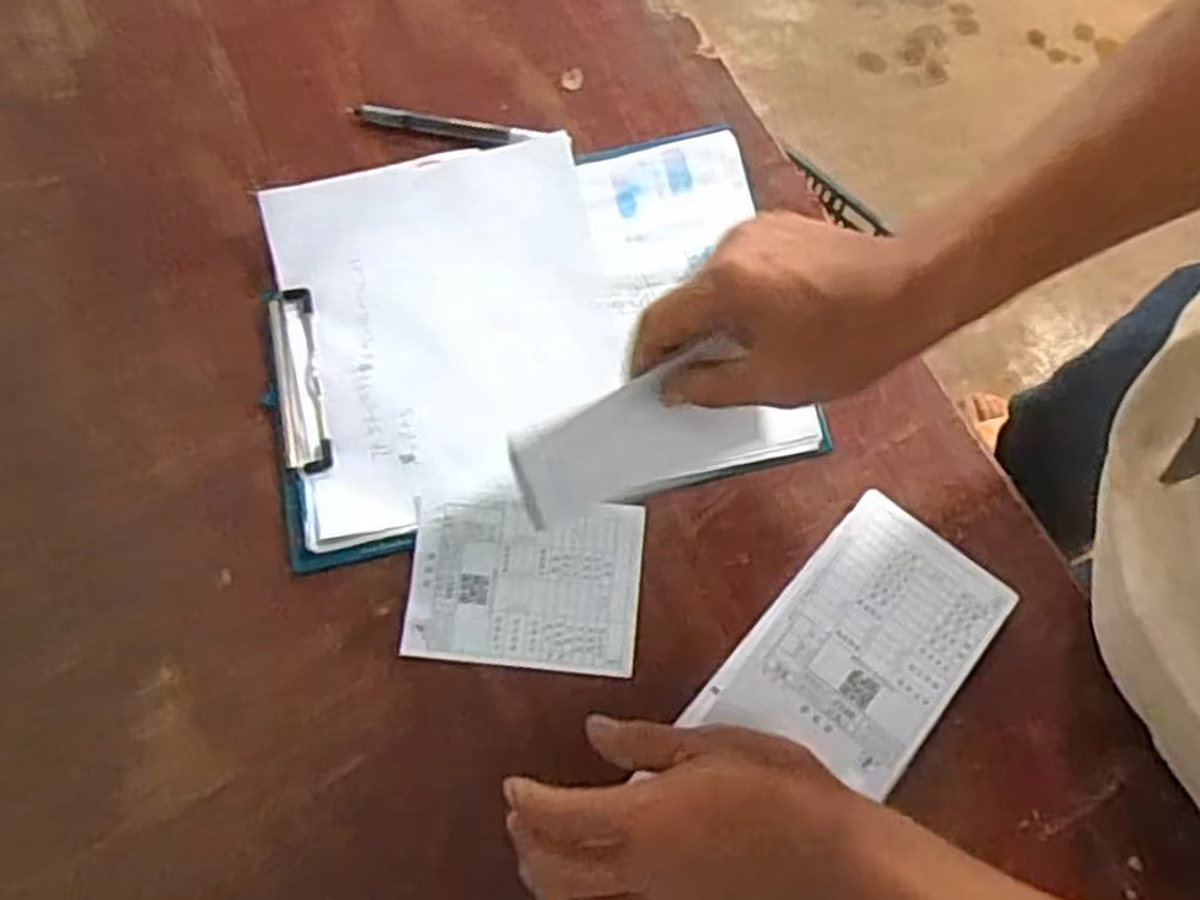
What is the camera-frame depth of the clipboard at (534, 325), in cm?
56.9
